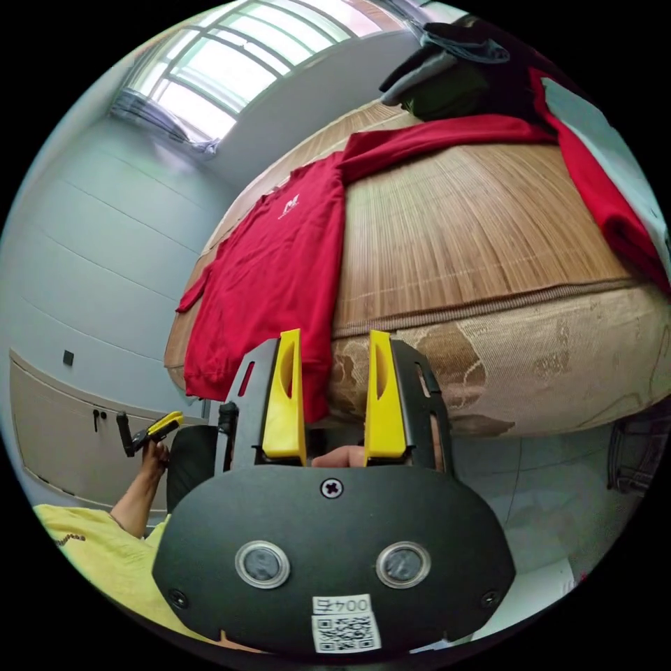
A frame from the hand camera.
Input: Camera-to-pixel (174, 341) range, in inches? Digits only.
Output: 35.4
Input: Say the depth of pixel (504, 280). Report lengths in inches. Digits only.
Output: 5.5
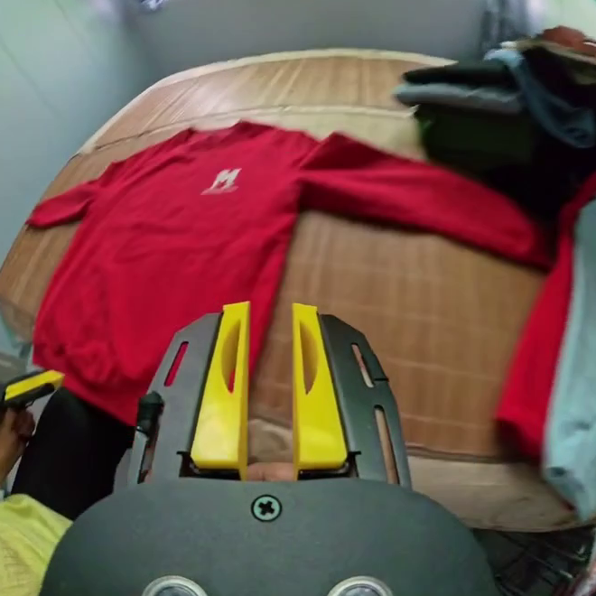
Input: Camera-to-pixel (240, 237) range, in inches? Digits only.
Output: 17.6
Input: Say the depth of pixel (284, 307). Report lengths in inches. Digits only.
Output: 15.2
